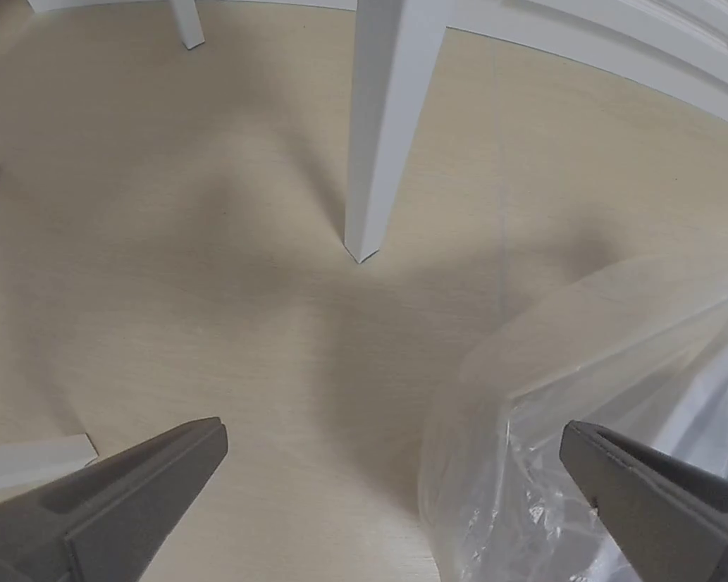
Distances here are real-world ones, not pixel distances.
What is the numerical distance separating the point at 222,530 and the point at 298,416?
0.422 ft

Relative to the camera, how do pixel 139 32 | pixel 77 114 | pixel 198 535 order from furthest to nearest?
pixel 139 32
pixel 77 114
pixel 198 535

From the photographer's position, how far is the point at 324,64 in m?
0.406

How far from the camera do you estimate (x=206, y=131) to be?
1.224 feet

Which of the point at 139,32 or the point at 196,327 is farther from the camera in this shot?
the point at 139,32

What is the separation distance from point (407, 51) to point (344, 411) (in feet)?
0.929

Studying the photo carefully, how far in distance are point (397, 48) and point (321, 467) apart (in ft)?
1.028

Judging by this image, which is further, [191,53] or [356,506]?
[191,53]

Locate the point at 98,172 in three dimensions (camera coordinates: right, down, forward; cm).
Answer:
(-30.6, -12.6, 35.3)

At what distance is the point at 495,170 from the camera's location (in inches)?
15.22

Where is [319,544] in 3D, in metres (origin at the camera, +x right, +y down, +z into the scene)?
(-0.041, 0.225, 0.292)

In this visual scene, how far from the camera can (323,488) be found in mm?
303

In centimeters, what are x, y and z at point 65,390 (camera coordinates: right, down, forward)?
(-29.4, 10.5, 30.1)

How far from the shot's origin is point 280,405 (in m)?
0.317

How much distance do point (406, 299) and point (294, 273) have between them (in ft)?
0.355

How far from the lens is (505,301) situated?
1.155 feet

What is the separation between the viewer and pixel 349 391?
32.4 centimetres

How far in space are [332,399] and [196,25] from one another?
473mm

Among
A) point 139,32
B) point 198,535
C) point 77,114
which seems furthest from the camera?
point 139,32

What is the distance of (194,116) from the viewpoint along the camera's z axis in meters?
0.377

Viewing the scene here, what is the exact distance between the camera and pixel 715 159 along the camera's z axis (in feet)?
1.405

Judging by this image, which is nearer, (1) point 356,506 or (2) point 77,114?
(1) point 356,506

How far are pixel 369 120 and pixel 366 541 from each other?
0.331 metres
